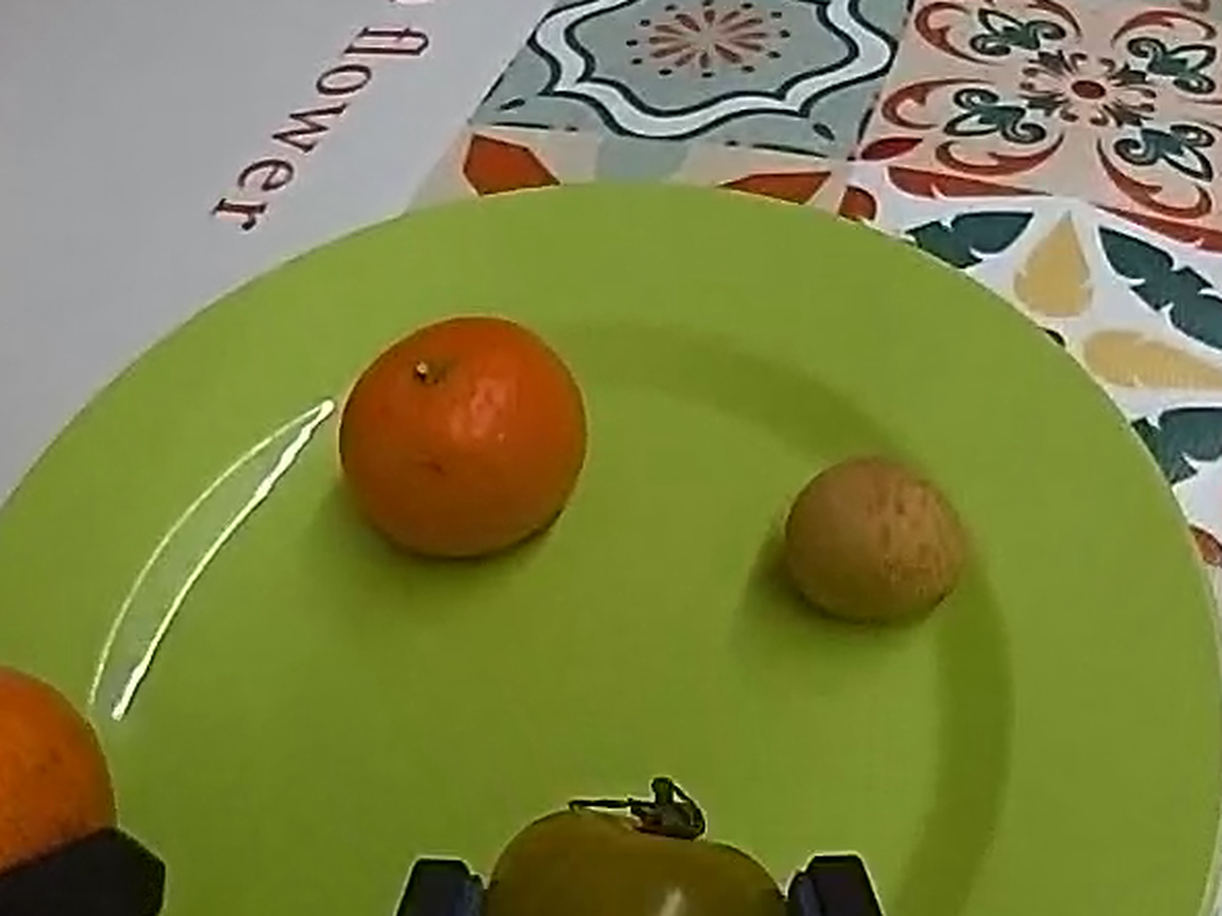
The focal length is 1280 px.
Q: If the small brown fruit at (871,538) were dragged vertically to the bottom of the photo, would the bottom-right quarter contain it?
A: yes
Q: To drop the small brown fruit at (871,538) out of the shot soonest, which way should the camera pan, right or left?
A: left
